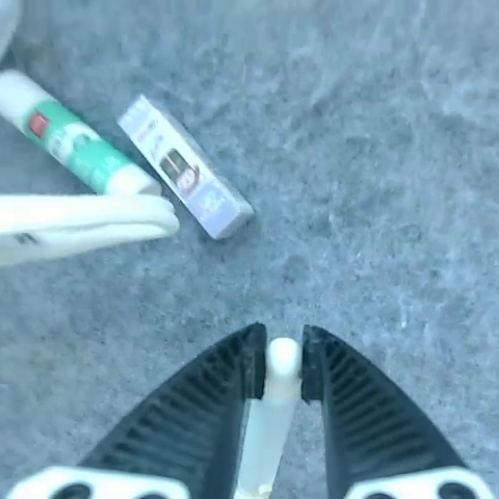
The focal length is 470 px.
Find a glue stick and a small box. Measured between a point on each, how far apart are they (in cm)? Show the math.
Glue stick: pixel (62, 140), depth ~ 19.2 cm
Small box: pixel (184, 167), depth ~ 17.9 cm
Gap across the image ~ 5.5 cm
Depth gap = 19.2 - 17.9 = 1.3 cm
Straight-line distance = sqrt(gap across the image**2 + depth gap**2) = sqrt(5.5**2 + 1.3**2) = 5.7 cm
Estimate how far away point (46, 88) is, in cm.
21.0
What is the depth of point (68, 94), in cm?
20.7
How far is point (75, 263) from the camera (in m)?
0.21
